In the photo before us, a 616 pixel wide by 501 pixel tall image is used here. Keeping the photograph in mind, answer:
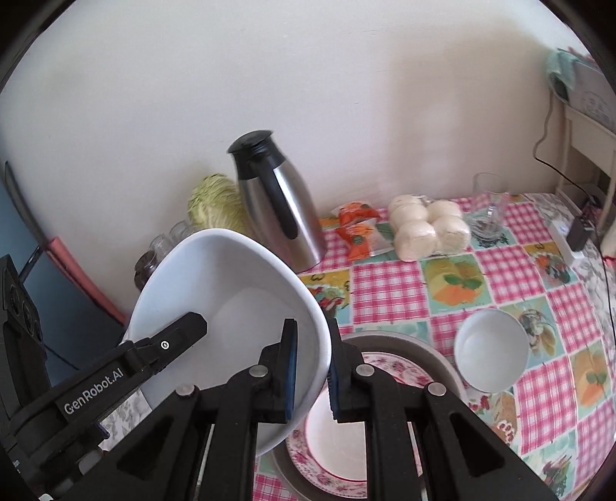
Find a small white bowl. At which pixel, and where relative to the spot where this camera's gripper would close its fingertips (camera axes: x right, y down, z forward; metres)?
(489, 351), offset (0.246, 0.080, 0.104)

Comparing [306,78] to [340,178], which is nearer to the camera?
[306,78]

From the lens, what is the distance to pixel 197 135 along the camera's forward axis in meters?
0.472

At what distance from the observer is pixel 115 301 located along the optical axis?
1.186 meters

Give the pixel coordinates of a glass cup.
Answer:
[489,208]

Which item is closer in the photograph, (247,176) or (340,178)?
(247,176)

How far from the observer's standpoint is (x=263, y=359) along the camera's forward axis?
86 mm

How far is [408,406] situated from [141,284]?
0.617 meters

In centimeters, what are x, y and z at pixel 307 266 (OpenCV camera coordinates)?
(0.1, 0.3, 47.9)

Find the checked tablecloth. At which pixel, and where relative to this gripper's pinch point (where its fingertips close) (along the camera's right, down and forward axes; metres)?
[385, 285], offset (0.135, 0.000, 0.264)

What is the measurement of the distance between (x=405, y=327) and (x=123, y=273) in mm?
1239

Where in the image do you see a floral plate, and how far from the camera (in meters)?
[400, 370], 0.251 meters

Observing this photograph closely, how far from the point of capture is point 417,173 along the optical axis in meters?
0.505

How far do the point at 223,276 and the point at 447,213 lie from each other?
40.1cm

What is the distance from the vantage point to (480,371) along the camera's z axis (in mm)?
224

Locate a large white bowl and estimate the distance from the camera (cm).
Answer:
(231,293), 13.8 cm

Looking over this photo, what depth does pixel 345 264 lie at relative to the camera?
18.11 inches

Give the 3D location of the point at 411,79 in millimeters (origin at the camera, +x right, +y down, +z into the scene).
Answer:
(217, -384, 341)

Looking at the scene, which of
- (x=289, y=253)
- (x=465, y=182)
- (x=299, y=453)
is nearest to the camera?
(x=299, y=453)

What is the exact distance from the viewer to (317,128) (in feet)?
1.496

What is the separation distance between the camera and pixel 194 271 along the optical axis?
12.4 cm

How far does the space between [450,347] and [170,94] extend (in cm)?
76.4

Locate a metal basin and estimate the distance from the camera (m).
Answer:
(435, 355), 0.235 m
